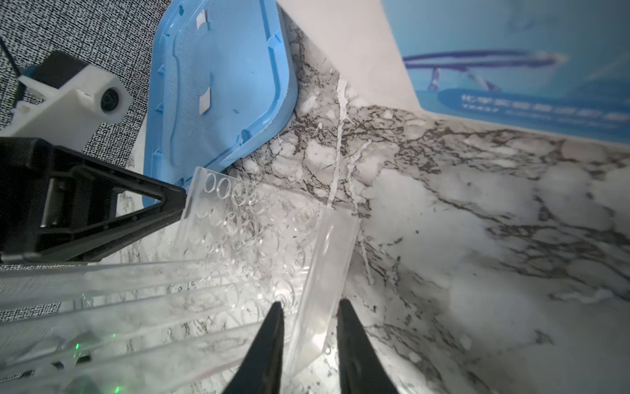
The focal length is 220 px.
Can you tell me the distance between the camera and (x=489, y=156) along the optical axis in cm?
10.3

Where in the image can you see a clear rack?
(239,218)

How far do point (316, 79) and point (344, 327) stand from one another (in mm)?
157

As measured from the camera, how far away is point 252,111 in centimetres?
20.3

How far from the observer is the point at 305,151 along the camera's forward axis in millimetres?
166

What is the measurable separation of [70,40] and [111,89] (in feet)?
1.000

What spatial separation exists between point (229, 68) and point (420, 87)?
21.7 cm

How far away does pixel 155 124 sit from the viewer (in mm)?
318

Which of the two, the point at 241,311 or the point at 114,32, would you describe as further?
the point at 114,32

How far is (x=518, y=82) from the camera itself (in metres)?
0.063

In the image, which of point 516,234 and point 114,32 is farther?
point 114,32

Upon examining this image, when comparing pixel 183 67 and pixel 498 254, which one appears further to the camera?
pixel 183 67

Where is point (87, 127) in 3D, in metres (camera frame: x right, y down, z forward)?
(-0.178, -0.046, 0.180)

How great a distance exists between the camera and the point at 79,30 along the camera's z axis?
347mm

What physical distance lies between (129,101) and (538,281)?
29.2 centimetres

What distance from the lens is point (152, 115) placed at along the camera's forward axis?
12.74 inches

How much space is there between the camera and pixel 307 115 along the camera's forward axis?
17.2cm

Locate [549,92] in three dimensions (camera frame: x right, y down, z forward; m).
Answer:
(0.068, -0.025, 0.062)
